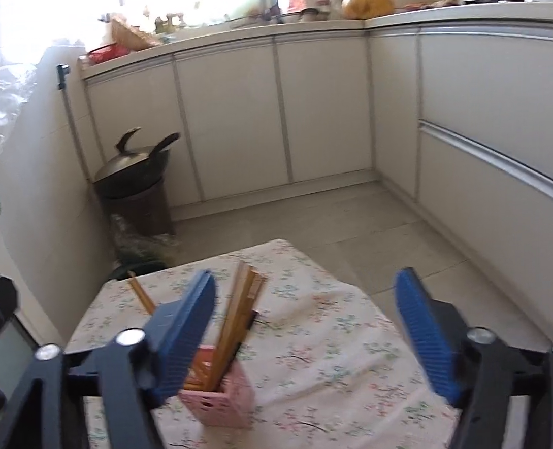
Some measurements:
1. I'd like the distance from the camera to the small table @ (338, 392). [cm]
37.8
2. whats closer to the camera pixel (93, 368) or pixel (100, 42)
pixel (93, 368)
3. From the camera's point of view, is pixel (182, 197) more than 200 cm away?
no
4. From the camera, how far is pixel (163, 129)? [cm]
117.7
5. how far away is the small table @ (338, 392) from pixel (93, 368)
[cm]
38.5
6. Of the two, pixel (273, 348) and pixel (319, 16), which is closest to the camera?
pixel (273, 348)
7. So how far is pixel (100, 42) from pixel (163, 129)? [cm]
62.2
8. What's the 3D distance pixel (273, 348) to pixel (182, 197)? [cm]
102.3
